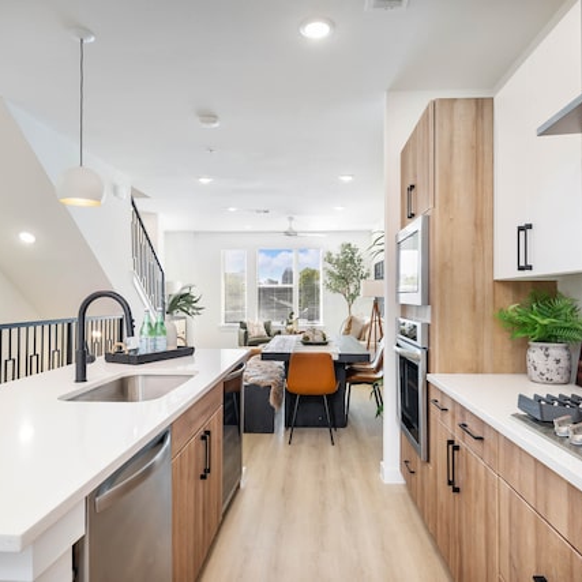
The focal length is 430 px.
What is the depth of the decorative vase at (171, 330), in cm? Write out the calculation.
Edges: (169, 315), (172, 349)
Real size ≈ 20.7 cm
Apparent size = sqrt((172 - 169)^2 + (349 - 315)^2) = 34 px
Distance from the camera = focal length * real size / apparent size = 430 * 20.7 / 34 = 261.8 cm
